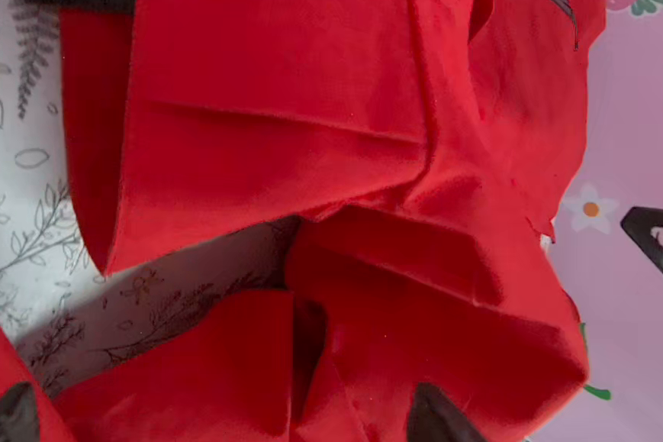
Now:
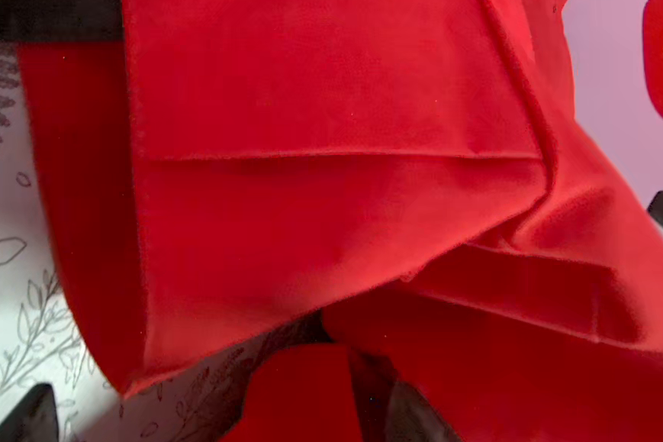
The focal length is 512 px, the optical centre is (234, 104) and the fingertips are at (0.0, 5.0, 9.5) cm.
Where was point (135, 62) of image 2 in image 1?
[138, 30]
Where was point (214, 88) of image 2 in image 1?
[192, 61]
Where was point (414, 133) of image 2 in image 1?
[328, 109]
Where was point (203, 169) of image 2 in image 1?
[175, 118]
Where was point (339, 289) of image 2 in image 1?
[259, 219]
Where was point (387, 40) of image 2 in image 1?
[328, 41]
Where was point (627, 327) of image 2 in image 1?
[492, 292]
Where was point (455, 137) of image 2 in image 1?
[361, 117]
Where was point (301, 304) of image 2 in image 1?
[228, 223]
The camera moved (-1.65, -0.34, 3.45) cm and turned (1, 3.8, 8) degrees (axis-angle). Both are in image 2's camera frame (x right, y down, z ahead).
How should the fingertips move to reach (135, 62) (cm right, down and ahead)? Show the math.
Match in image 1: (138, 30)
Lens distortion: small
Without the rotation = (138, 30) rotated by (-1, -3.8, -8) degrees = (94, 55)
Parallax in x = 94 - 135 = -41 px
Pixels from centre = 94 - 234 = -140 px
Depth = (focal length × move right - pixels from centre × move ahead) / parallax = (512 × (-1.65) - (-140) × 3.45) / (-41) = (-844.8 - (-483)) / (-41) = -361.8 / (-41) = 8.8 cm
Right of the camera = (x - centre x) × depth / focal length = (135 - 234) × 8.8 / 512 = -1.7 cm
Down from the camera = (y - centre y) × depth / focal length = (62 - 104) × 8.8 / 512 = -0.7 cm
From the fingertips = (right, down, depth) - fingertips = (-1.7, -0.7, 8.8) - (0.0, 5.0, 9.5) = (-1.7, -5.7, -0.7) cm
If I closed now, would that point be between the fingertips? no
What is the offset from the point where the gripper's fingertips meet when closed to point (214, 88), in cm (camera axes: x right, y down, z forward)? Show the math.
Match in image 1: (192, 61)
Lens distortion: small
Without the rotation = (192, 61) rotated by (-1, -3.8, -8) degrees = (153, 78)
Parallax in x = 153 - 214 = -61 px
Pixels from centre = 153 - 234 = -81 px
Depth = (focal length × move right - pixels from centre × move ahead) / parallax = (512 × (-1.65) - (-81) × 3.45) / (-61) = (-844.8 - (-279.45)) / (-61) = -565.35 / (-61) = 9.3 cm
Right of the camera = (x - centre x) × depth / focal length = (214 - 234) × 9.3 / 512 = -0.4 cm
Down from the camera = (y - centre y) × depth / focal length = (88 - 104) × 9.3 / 512 = -0.3 cm
From the fingertips = (right, down, depth) - fingertips = (-0.4, -0.3, 9.3) - (0.0, 5.0, 9.5) = (-0.4, -5.3, -0.2) cm
If I closed now, would that point be between the fingertips? no
